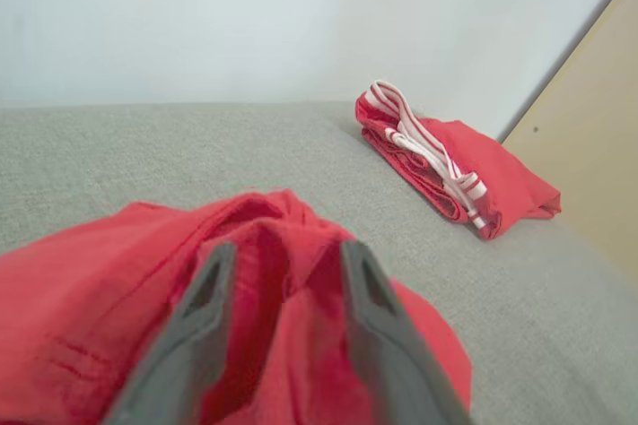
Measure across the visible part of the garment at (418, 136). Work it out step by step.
True size ≈ 18.9 cm
Endpoints: (364, 92), (519, 218)
Size in the image = sqrt((519 - 364)^2 + (218 - 92)^2) = 200 px
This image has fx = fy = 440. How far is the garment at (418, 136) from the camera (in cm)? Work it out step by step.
Depth = focal length * true size / size in the image = 440 * 18.9 / 200 = 41.6 cm
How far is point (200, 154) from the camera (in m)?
0.310
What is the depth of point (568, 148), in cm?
110.3
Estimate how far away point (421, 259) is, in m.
0.314
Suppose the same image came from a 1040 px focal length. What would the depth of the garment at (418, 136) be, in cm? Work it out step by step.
Depth = focal length * true size / size in the image = 1040 * 18.9 / 200 = 98.3 cm
